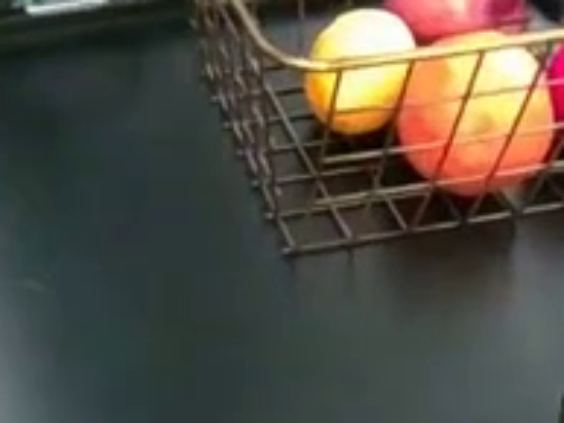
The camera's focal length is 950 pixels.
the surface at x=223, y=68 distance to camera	53.2 centimetres
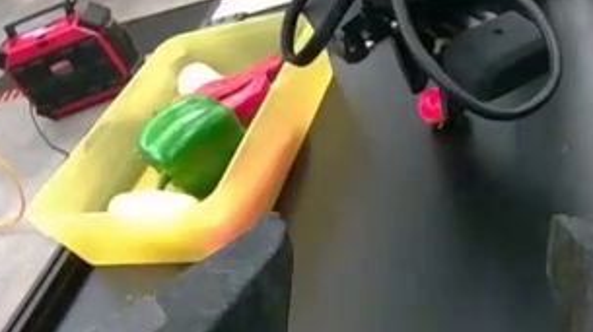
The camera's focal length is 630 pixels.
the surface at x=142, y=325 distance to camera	7.1 centimetres
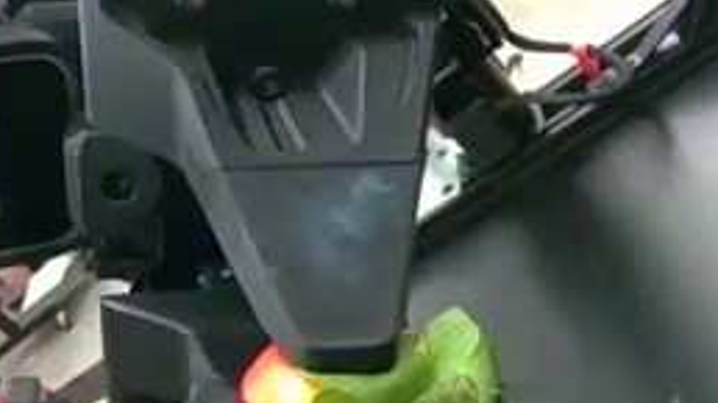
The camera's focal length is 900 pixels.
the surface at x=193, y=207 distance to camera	17.8 centimetres
